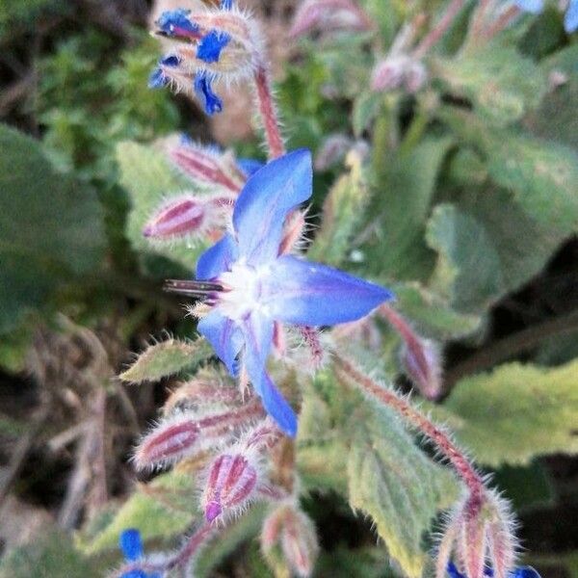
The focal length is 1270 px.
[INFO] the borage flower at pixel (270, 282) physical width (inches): 0.9
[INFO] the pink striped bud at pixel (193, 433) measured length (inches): 0.5
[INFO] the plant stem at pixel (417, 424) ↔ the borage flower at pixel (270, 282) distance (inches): 0.9
